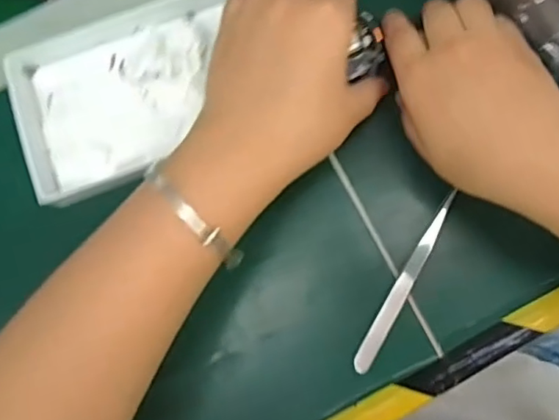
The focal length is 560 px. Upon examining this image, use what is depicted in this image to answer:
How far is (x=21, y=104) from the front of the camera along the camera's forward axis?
1.159 feet

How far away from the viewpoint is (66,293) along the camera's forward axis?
26.4 cm

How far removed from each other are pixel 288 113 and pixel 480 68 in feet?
0.338

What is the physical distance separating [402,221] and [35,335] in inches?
9.23

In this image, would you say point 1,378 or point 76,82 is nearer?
point 1,378

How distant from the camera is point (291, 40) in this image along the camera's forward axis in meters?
0.263

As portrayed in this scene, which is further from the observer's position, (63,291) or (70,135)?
(70,135)

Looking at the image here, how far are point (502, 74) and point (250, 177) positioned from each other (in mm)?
138

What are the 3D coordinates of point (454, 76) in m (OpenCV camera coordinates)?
(0.091, -0.070, 0.280)

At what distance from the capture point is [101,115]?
37.1cm

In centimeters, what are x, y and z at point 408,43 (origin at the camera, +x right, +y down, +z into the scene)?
(7.6, -9.7, 31.4)

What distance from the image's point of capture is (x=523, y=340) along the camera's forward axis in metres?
0.331

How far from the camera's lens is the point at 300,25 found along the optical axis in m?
0.265

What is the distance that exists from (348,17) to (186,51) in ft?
0.383

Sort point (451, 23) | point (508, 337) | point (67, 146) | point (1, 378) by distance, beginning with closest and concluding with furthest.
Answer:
point (1, 378), point (451, 23), point (508, 337), point (67, 146)

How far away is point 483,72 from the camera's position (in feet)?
0.900

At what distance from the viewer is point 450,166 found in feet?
0.950

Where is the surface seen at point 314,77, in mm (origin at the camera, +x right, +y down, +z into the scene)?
(17, -66, 272)

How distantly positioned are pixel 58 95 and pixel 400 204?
24.1 cm

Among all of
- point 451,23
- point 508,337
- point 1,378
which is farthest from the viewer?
point 508,337

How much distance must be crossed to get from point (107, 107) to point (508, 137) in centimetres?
25.0

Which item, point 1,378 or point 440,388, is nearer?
point 1,378

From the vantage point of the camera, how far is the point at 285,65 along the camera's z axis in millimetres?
263
